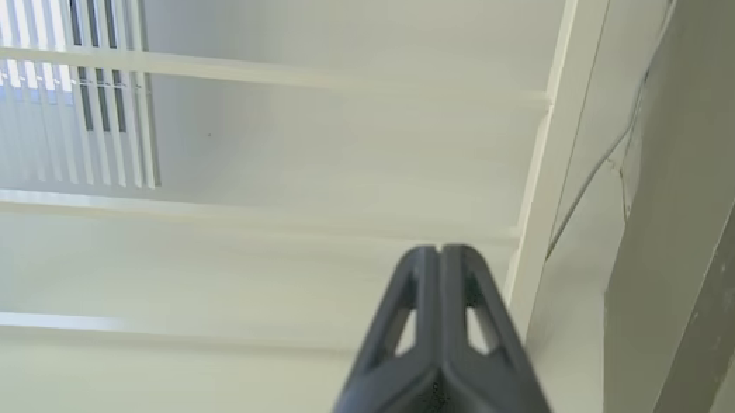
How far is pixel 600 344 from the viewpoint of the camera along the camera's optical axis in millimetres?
1029

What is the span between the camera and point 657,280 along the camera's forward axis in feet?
2.839

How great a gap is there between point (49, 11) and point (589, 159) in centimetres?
74.4

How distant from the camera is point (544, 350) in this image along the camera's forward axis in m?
1.020

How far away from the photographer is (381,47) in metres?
0.925

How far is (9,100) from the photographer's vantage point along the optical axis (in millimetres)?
921

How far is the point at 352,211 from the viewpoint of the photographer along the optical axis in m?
1.055

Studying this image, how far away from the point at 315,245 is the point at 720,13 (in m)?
0.626

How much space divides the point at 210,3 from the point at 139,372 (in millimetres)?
517

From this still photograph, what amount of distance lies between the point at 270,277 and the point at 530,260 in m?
0.386

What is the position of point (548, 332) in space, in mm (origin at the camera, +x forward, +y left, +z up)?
(1028, -279, -192)

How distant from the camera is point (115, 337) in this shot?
0.992 meters

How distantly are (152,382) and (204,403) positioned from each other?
0.079 metres

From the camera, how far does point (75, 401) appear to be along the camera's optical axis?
97.1 cm

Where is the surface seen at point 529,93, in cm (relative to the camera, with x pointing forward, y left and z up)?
(79.2, -19.2, 13.2)

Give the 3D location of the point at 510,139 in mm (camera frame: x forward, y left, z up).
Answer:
(1033, -222, 102)

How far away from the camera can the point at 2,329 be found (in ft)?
3.198

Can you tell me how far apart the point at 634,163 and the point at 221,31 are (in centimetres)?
60.5
